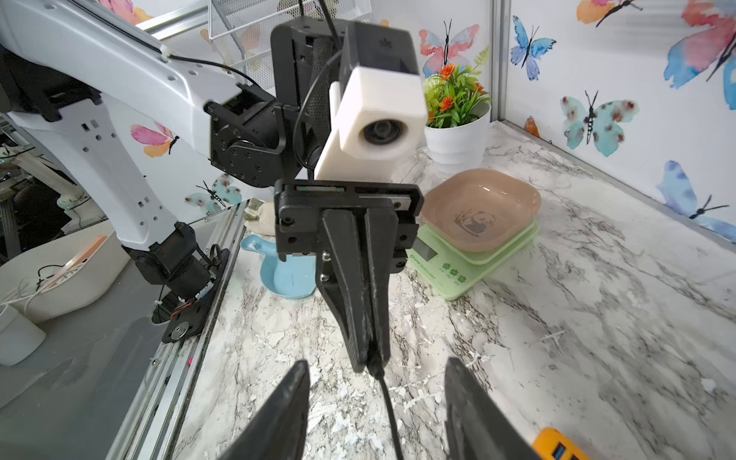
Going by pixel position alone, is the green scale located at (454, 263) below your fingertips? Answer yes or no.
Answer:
No
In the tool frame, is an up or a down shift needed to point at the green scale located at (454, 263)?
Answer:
Down
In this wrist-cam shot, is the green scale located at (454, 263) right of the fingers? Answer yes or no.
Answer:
Yes
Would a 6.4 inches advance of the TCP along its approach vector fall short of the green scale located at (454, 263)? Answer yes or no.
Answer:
Yes
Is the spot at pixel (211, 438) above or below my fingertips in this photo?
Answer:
Below
